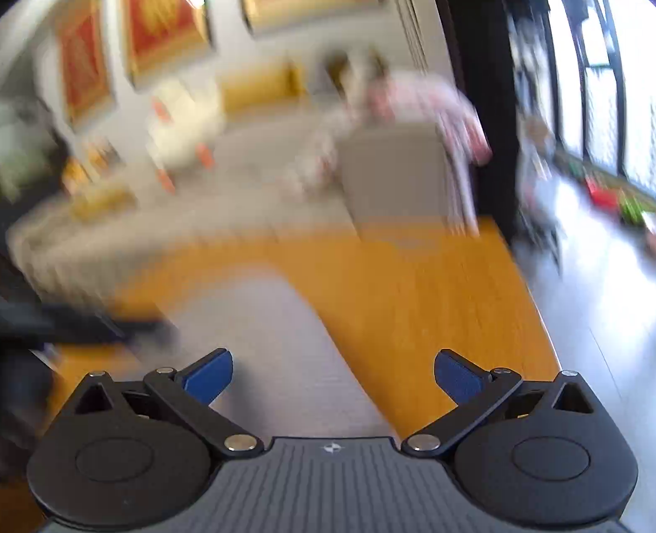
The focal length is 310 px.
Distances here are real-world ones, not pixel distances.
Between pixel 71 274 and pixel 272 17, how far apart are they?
1594 mm

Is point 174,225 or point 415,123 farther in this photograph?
point 174,225

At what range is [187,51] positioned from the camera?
51.19 inches

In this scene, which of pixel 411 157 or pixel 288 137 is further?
pixel 288 137

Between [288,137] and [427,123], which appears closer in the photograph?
[427,123]

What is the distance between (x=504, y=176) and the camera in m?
1.036

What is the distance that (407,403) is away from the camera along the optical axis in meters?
0.180

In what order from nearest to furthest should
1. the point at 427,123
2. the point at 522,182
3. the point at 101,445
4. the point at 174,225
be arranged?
the point at 101,445
the point at 427,123
the point at 174,225
the point at 522,182

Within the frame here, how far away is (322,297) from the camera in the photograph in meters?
0.299

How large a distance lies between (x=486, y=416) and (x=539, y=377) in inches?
6.19

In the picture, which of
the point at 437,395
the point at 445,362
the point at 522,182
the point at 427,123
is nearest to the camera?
the point at 445,362

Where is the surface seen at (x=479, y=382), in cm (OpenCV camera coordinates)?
(4.9, 3.7, 8.7)

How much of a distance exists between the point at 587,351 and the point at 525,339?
34.74 inches

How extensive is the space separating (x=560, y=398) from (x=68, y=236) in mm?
1941

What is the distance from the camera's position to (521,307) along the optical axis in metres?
0.232

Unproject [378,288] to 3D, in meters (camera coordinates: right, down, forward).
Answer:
(0.048, 0.021, 0.296)

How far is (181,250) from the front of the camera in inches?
18.79

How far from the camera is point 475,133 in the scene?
30.14 inches

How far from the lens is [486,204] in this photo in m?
1.108

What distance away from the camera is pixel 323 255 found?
37.3 cm

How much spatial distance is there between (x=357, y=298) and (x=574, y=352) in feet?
2.988

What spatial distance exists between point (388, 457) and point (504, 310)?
23.2 centimetres

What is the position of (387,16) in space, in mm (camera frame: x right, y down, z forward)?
(263, -1133, 1046)
